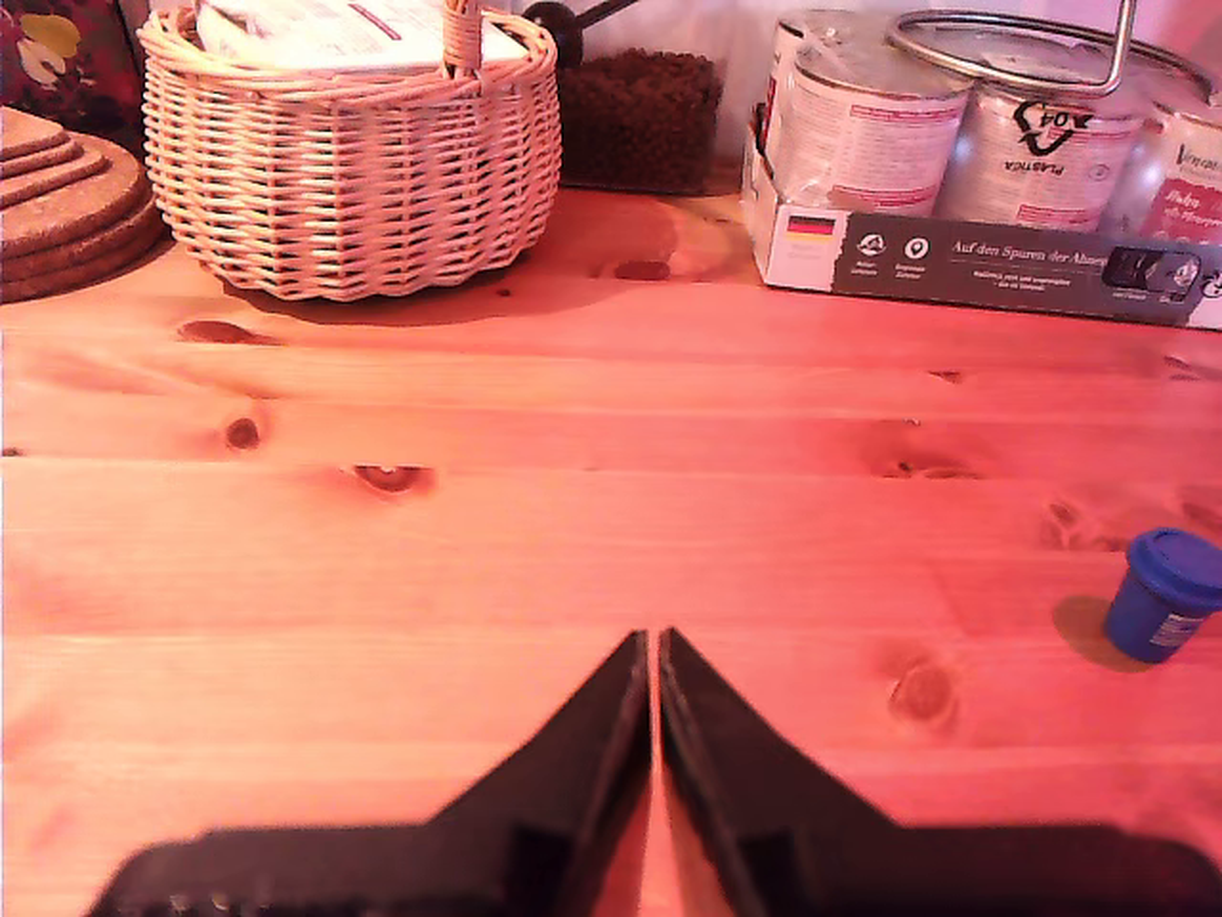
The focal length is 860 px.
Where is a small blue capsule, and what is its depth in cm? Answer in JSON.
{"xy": [1159, 595], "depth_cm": 28.0}
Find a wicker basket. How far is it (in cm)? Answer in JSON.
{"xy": [354, 161], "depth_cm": 37.3}
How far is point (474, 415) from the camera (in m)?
0.366
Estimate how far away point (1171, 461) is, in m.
0.398
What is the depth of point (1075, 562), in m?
0.341
